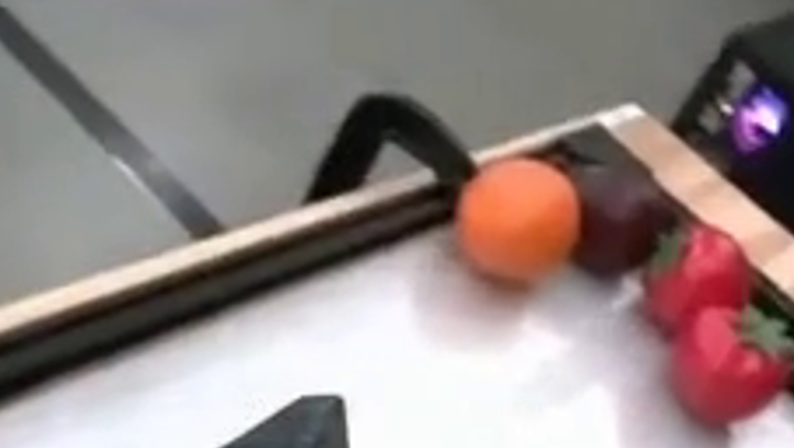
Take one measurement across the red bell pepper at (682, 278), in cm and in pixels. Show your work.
True size ≈ 6.5 cm
Edges: (646, 293), (743, 254)
Size in the image = sqrt((743 - 646)^2 + (293 - 254)^2) = 105 px
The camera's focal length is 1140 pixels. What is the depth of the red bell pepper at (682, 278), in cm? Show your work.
Distance = focal length * true size / size in the image = 1140 * 6.5 / 105 = 70.6 cm
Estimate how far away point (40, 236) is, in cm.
170.8
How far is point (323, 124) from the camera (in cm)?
227.3
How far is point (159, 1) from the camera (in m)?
2.323
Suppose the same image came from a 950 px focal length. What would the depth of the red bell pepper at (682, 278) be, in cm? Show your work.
Distance = focal length * true size / size in the image = 950 * 6.5 / 105 = 58.8 cm
